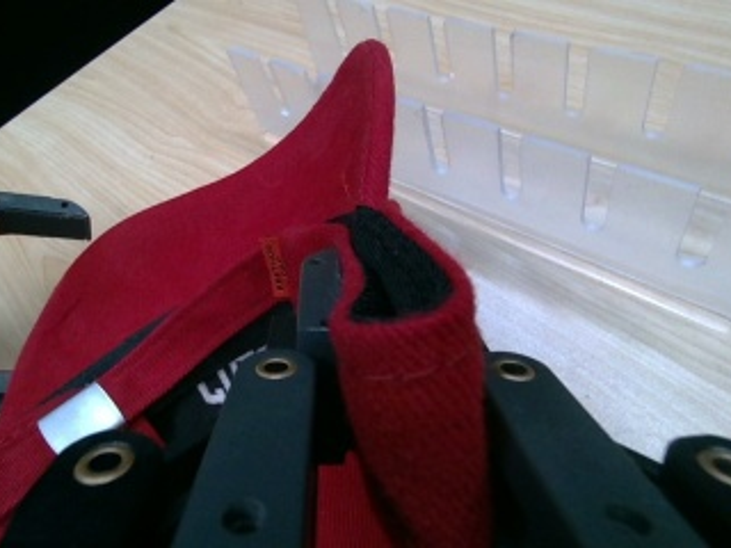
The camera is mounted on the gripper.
Between the spot at 537,81 and the spot at 37,437, the more distant from the lens is the spot at 537,81.
The image puts the spot at 17,293 at a depth of 31 cm.
Relative to the camera, the spot at 69,165 sits at a depth of 38 cm.
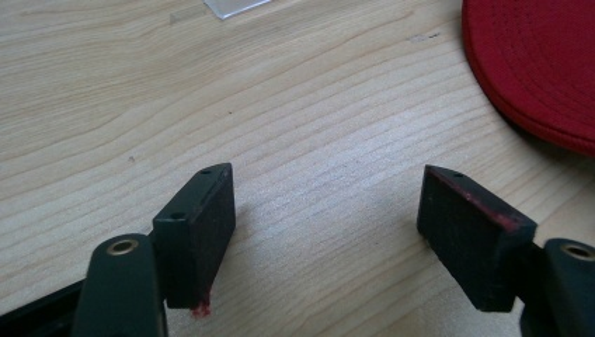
Between the spot at 486,280 and the spot at 438,174, the more distant from the lens is the spot at 438,174.
The image puts the spot at 466,250 at a depth of 8 cm.
Relative to the camera, the spot at 504,242 sits at a depth of 7 cm.
